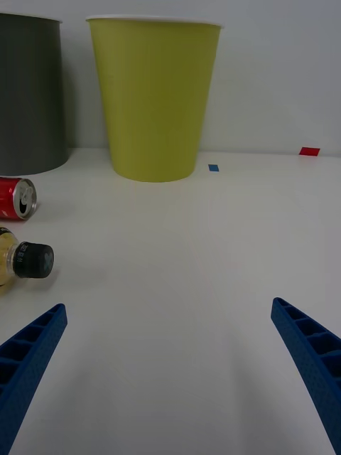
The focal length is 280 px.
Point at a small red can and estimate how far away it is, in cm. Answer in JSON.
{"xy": [16, 198], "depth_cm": 33.6}
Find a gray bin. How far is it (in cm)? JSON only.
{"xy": [30, 92], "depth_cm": 42.6}
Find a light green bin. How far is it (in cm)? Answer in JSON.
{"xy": [152, 99], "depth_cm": 40.0}
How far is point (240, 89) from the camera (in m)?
0.578
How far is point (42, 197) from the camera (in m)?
0.415
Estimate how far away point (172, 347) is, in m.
0.217
